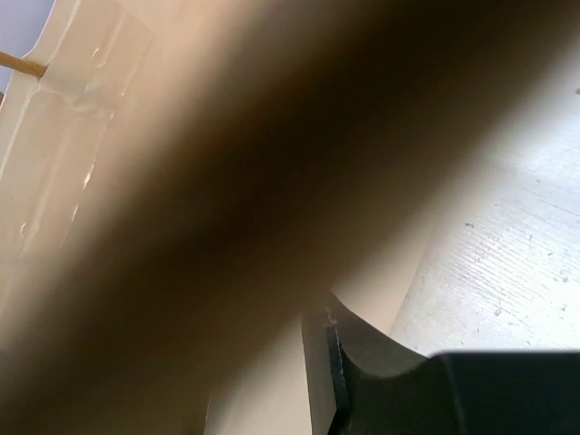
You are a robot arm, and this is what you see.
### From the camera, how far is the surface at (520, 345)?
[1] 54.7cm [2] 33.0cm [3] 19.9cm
2

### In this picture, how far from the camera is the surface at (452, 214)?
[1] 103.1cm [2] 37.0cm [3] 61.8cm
2

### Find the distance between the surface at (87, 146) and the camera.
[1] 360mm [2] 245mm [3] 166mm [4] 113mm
3

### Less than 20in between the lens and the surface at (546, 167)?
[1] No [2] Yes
2

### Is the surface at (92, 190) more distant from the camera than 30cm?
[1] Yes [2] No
2

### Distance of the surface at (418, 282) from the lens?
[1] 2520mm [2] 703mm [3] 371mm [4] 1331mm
3

